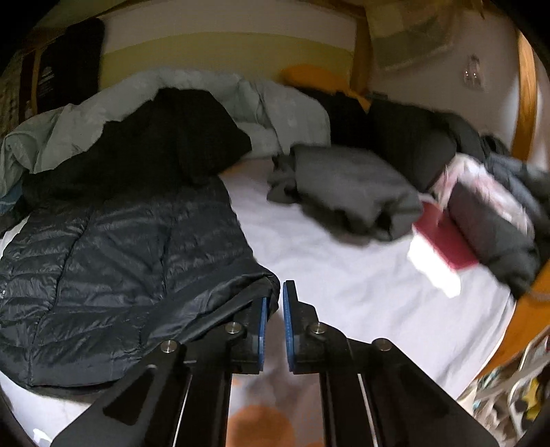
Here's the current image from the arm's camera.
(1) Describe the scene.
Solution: A bed with a white sheet is covered with dark clothes and bundles of fabric, including a black quilted jacket on the left. A grey folded bundle lies near the middle, with more dark items piled on the right. The dark jaws of a gripper reach in from the bottom.
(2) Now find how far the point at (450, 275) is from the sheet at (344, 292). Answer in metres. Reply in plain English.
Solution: I'd say 0.187 metres.
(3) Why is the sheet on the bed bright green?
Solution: The sheet isn't green; it's white.
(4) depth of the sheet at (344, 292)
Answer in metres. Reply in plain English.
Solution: Roughly 0.224 metres from the viewpoint.
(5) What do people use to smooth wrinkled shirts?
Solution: A clothes iron
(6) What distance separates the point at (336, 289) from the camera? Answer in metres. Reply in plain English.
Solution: Roughly 0.228 metres from the viewpoint.
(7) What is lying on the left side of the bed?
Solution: A black puffer jacket
